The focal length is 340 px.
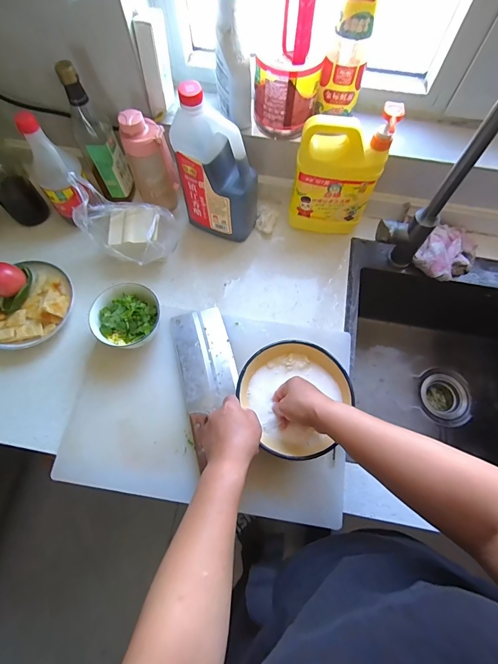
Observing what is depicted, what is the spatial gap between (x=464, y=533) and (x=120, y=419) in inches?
18.88

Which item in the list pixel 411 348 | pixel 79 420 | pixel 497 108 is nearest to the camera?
pixel 497 108

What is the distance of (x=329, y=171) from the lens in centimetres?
58.0

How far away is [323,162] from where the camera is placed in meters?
0.570

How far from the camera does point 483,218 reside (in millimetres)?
701

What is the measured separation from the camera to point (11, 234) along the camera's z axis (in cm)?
74.0

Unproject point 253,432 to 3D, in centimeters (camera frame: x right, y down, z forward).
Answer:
(0.6, 13.1, 43.7)

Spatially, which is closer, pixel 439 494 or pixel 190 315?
pixel 439 494

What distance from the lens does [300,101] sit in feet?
1.887

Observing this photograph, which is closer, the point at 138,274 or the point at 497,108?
the point at 497,108

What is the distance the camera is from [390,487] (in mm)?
365

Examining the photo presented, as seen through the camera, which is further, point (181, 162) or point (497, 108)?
point (181, 162)

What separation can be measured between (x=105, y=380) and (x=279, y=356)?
0.309m

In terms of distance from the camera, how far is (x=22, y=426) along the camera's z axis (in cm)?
55.8

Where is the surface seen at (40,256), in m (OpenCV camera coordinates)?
(-0.438, -0.158, 0.704)

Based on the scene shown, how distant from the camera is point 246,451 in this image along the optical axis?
41.2cm

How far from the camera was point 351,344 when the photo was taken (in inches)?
24.09

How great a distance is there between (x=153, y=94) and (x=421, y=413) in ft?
2.791

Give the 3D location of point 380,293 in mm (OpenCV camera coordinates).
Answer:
(377, -111, 964)

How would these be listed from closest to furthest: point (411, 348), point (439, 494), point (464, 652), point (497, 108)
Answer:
point (464, 652) < point (439, 494) < point (497, 108) < point (411, 348)

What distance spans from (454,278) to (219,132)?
1.728 feet

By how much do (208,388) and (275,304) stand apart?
0.206 m

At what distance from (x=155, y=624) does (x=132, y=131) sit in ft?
2.204
